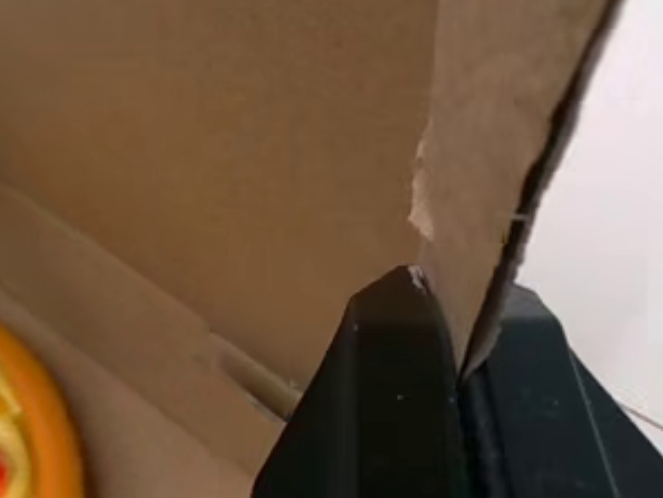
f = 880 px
Input: How far does the camera sit from the point at column 143, row 420 in inches? Roughly is fine. Just the number.
Output: 10
Input: Find the depth of the point at column 237, row 148. Give it in inches. Roughly is fine. Just the number.
Output: 6
Input: Estimate, in the real 3D scene, the distance from the point at column 411, row 429 to the point at column 12, row 168. Give it in inches. Roughly is fine. Just the number.
Output: 8
Input: Q: distance between the point at column 143, row 420 and the point at column 512, row 447 in inches? Roughly is fine. Just the number.
Output: 8
Input: Which is at a greater distance from the camera, the point at column 65, row 367 or the point at column 411, row 429?
Output: point at column 65, row 367
Input: How far from the camera would you say the point at column 12, row 168 is in inches? Roughly is fine. Just the number.
Output: 9
Input: Say the depth of the point at column 655, row 405. Give it in inches. Roughly is fine. Just the number.
Output: 11
